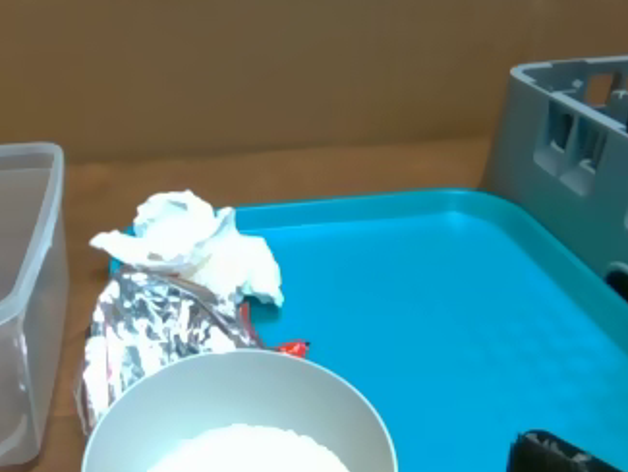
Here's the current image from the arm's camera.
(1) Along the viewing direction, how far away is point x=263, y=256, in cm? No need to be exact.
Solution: That's 40 centimetres.
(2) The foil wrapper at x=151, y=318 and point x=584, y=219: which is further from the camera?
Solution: Point x=584, y=219, it's more distant.
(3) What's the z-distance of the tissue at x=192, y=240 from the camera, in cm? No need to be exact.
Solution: Estimated at 39 centimetres.
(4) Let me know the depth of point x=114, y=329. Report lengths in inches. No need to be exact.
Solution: Maybe 13 inches.
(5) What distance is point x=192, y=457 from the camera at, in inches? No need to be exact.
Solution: Roughly 11 inches from the viewpoint.
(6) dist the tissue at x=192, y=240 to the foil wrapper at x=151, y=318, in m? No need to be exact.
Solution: ~0.08 metres
